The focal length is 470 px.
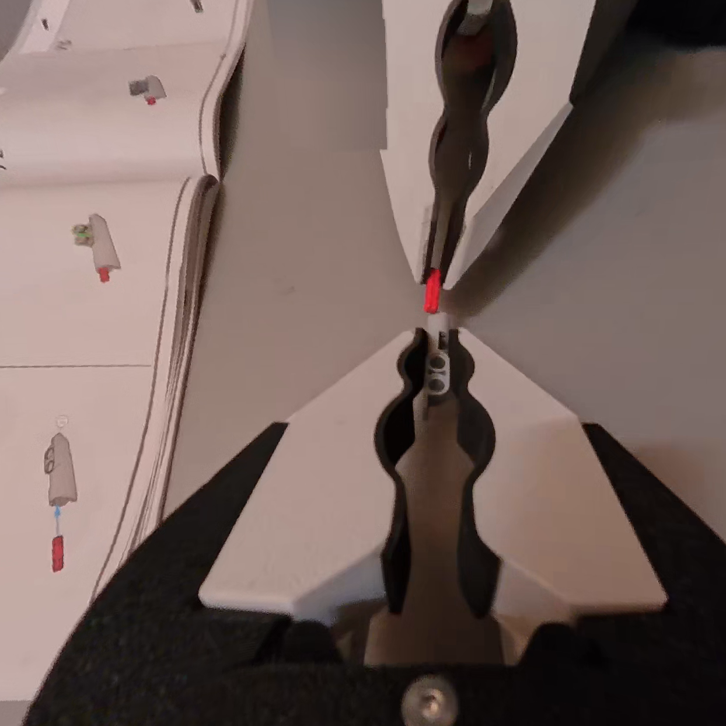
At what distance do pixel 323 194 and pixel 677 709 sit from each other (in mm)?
210

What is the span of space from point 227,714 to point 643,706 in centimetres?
4.4

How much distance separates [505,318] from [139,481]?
14.1 centimetres

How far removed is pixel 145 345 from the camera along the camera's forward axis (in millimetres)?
191

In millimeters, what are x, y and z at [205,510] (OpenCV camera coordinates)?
(-25, 25, 81)

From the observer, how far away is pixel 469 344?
0.394 ft

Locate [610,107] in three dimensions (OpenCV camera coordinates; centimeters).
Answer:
(11.5, -11.6, 20.5)

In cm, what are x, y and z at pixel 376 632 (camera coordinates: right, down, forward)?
(0.5, 8.2, 13.9)

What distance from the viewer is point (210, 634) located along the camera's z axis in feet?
0.20

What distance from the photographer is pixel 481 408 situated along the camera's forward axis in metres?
0.10

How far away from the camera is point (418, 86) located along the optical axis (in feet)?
0.44

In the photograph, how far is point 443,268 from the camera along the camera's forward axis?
0.496ft

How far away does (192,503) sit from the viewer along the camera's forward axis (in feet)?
0.27

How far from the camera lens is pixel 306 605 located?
2.52 inches

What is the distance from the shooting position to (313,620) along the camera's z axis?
6.4 cm
